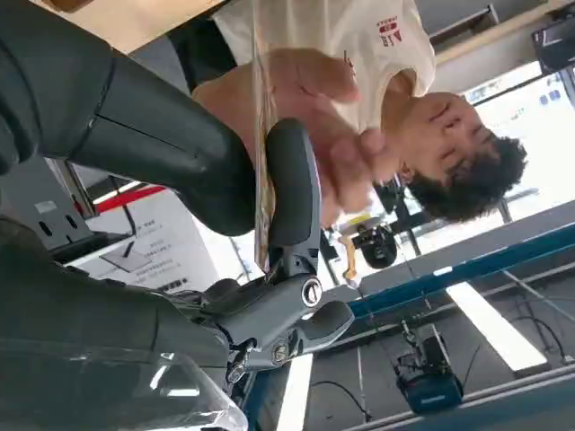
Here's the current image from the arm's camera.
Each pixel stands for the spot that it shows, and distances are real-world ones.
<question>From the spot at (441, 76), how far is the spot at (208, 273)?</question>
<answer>13.5 ft.</answer>
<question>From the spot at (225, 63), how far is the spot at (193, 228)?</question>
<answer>15.9 ft.</answer>
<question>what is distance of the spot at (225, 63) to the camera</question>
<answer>3.1 ft.</answer>
